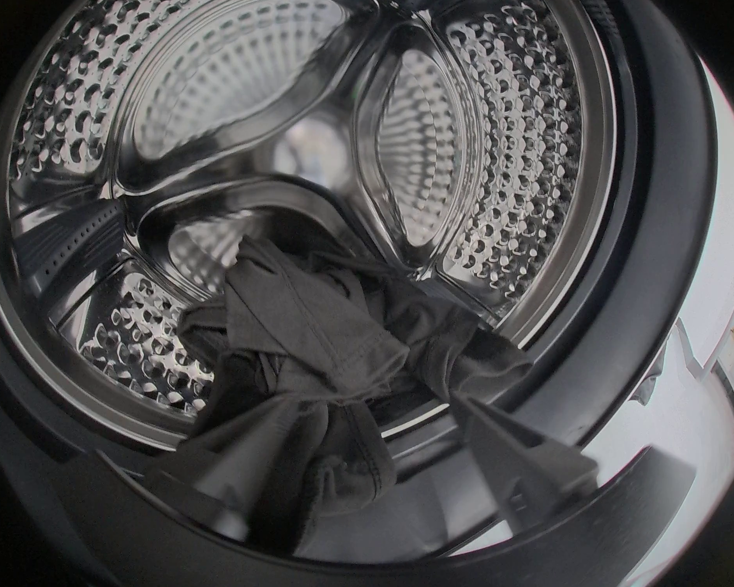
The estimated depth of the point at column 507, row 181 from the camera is 22.9 centimeters.
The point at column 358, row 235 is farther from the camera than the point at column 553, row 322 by 14.7 centimeters.
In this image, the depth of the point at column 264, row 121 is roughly 14.4 centimeters.
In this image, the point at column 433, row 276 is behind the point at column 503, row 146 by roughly 12.6 centimeters.
